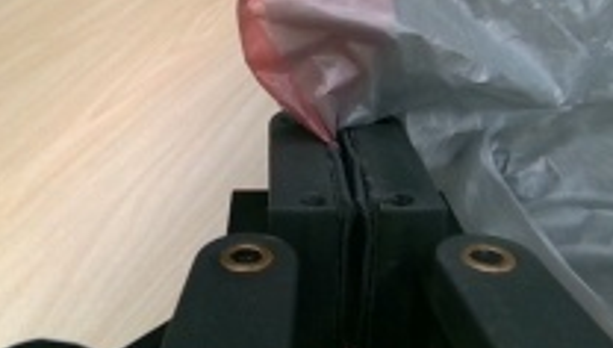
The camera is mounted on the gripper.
| the spot at pixel (195, 207) camera range (cm) | 38.7 |
| the spot at pixel (216, 172) depth value (cm) | 39.9 |
| the spot at pixel (101, 204) → the spot at pixel (201, 240) length (cm) | 6.6 |
| depth to the spot at pixel (443, 278) (cm) | 7.3 |
| camera distance difference the spot at pixel (184, 48) vs the spot at pixel (101, 204) (cm) | 6.1 |
| less depth (the spot at pixel (372, 266) vs the spot at pixel (201, 240)) | spot at pixel (372, 266) |
